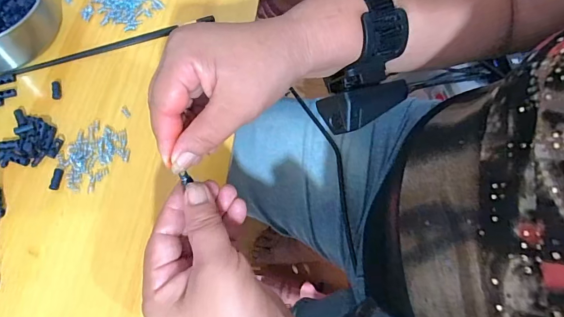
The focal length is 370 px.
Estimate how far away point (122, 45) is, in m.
0.39
